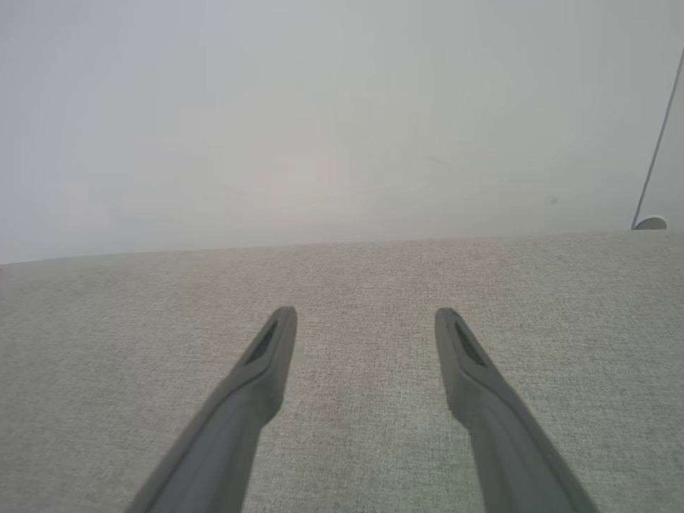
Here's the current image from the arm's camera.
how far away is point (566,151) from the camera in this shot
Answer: about 39.7 cm
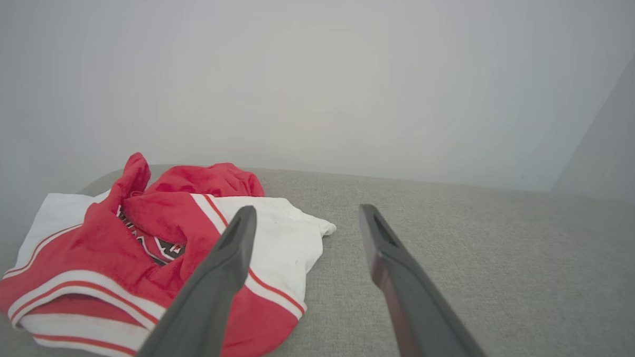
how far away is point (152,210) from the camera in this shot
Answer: about 23.3 cm
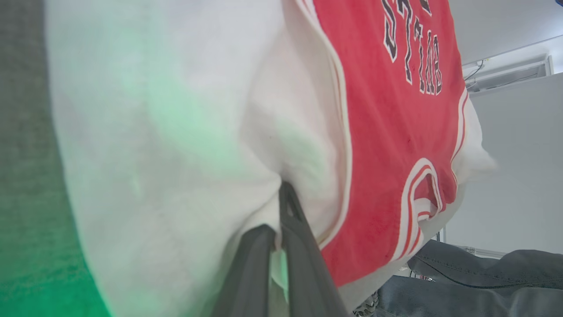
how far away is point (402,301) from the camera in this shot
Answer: about 60.2 cm
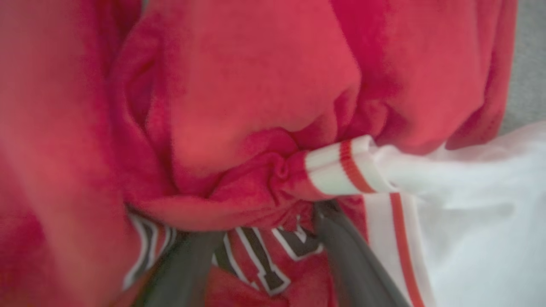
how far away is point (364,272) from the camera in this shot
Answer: about 6.2 cm
